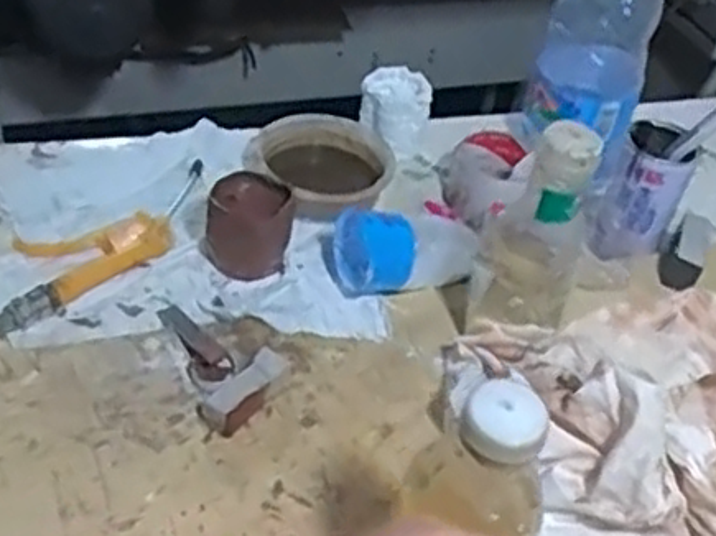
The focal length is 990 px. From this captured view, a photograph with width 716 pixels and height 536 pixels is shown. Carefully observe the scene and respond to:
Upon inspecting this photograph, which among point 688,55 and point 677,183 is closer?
point 677,183

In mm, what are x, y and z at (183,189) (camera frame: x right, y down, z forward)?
(-156, -70, 881)

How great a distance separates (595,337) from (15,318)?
1.378 ft

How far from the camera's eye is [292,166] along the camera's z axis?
3.094ft

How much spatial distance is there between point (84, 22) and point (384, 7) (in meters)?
0.639

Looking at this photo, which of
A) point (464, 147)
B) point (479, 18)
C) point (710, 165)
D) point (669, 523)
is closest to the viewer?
point (669, 523)

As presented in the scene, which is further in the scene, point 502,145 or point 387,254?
point 502,145

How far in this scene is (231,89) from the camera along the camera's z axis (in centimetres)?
186.7

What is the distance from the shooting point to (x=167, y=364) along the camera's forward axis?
71.9cm

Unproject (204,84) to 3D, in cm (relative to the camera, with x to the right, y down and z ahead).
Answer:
(-28.6, -34.3, 184.4)

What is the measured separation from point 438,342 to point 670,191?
238 millimetres

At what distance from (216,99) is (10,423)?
1296 millimetres

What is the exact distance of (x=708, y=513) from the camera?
648mm

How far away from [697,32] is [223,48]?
806 millimetres

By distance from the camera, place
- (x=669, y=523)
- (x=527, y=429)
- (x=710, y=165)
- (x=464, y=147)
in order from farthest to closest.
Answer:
(x=710, y=165)
(x=464, y=147)
(x=669, y=523)
(x=527, y=429)

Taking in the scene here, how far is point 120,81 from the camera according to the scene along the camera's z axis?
1.763 metres

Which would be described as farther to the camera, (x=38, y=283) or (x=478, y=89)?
(x=478, y=89)

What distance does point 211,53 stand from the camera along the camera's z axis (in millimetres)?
1732

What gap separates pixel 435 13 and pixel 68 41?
0.752 metres

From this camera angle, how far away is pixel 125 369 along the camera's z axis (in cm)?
71.1

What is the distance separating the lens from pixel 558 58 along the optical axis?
3.050ft

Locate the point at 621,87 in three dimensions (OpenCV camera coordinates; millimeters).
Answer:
(246, -168, 931)

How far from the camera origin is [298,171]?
37.30 inches
